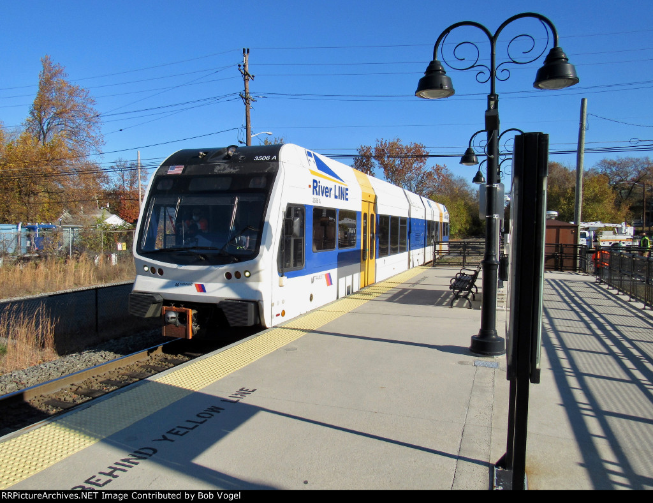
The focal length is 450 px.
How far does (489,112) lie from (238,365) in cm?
498

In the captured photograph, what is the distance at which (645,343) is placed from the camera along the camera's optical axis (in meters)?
7.39

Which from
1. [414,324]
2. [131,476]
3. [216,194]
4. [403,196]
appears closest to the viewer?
[131,476]

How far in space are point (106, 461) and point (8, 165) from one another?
33.9 meters

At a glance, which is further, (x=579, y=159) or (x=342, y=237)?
(x=579, y=159)

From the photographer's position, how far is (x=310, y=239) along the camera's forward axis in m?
8.52

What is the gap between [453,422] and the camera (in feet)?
14.3

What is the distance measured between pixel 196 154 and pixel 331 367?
4.45 metres

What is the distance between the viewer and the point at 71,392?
5957 millimetres

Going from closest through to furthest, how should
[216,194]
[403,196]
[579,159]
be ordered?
[216,194]
[403,196]
[579,159]

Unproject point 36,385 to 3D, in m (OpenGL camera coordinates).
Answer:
(-4.01, -1.85, -6.29)

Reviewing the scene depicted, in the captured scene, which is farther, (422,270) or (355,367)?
(422,270)

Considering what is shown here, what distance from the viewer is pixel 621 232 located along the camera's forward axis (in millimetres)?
44750

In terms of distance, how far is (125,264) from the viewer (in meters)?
19.0

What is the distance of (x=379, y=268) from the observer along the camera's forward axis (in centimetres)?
1467

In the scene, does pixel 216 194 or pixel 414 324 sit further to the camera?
pixel 414 324

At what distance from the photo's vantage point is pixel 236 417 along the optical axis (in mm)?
4402

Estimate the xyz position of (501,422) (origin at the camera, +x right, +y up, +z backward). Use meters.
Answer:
(1.68, -1.64, -4.38)

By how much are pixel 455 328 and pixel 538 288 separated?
592cm

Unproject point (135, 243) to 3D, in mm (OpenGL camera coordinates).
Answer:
(-3236, 135, -7703)

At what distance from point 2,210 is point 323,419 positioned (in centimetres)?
3611

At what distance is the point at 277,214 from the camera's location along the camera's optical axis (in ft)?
23.4

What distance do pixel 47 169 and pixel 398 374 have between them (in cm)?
3396
